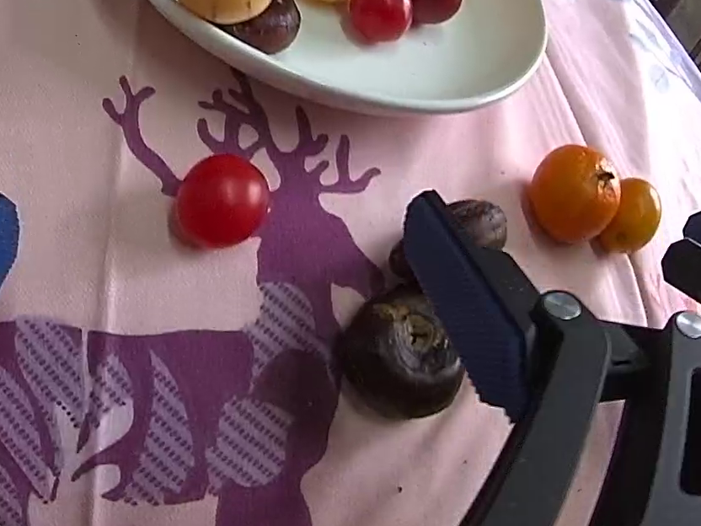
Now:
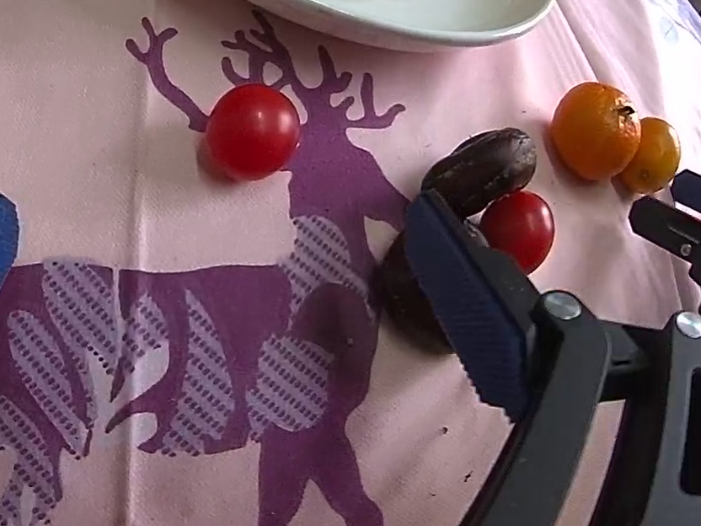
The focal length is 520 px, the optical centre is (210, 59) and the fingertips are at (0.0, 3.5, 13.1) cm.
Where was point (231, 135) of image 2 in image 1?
[201, 205]
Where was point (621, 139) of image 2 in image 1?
[599, 204]
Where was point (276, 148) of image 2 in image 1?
[244, 220]
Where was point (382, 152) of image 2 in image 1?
[354, 218]
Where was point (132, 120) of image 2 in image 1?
[106, 182]
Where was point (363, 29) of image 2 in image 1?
[340, 97]
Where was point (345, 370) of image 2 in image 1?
[303, 431]
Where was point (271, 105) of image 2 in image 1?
[241, 177]
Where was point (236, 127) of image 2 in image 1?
[205, 198]
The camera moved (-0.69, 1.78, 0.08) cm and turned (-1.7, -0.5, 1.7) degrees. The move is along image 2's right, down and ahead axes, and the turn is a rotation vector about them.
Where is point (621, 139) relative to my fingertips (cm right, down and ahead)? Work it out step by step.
Match in image 1: (599, 204)
Lens distortion: too large to triangulate
Estimated depth ≈ 16.9 cm
Right of the camera ≈ 17.6 cm
Down from the camera ≈ 3.4 cm
Offset = (right, down, depth) - fingertips = (17.6, 3.4, 16.9) - (0.0, 3.5, 13.1) = (17.6, -0.1, 3.8) cm
Would the fingertips close on that exact spot? no
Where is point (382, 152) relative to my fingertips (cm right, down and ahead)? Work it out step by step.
Match in image 1: (354, 218)
Lens distortion: too large to triangulate
Estimated depth ≈ 18.4 cm
Right of the camera ≈ 6.4 cm
Down from the camera ≈ 3.5 cm
Offset = (right, down, depth) - fingertips = (6.4, 3.5, 18.4) - (0.0, 3.5, 13.1) = (6.4, 0.0, 5.3) cm
Would the fingertips close on that exact spot? no
